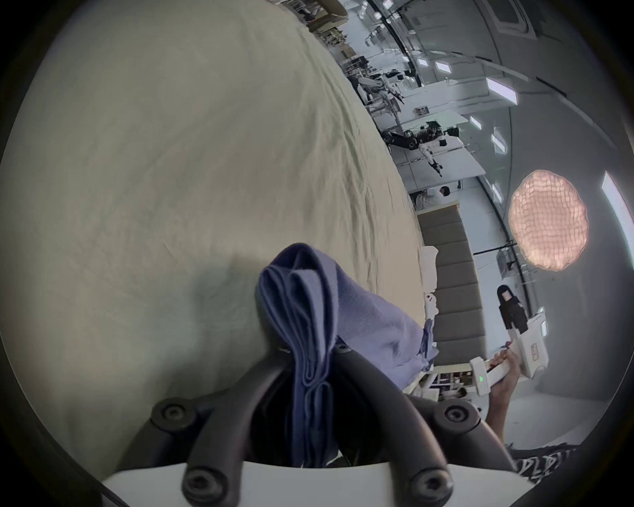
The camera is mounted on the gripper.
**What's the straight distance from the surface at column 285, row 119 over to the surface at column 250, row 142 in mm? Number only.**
72

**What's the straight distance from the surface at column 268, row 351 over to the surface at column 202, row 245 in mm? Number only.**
72

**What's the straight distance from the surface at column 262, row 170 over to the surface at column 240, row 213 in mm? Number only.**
43

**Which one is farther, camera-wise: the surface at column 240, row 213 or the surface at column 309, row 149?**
surface at column 309, row 149

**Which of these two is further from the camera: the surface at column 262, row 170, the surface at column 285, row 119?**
surface at column 285, row 119

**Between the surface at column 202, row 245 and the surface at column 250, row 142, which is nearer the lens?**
surface at column 202, row 245

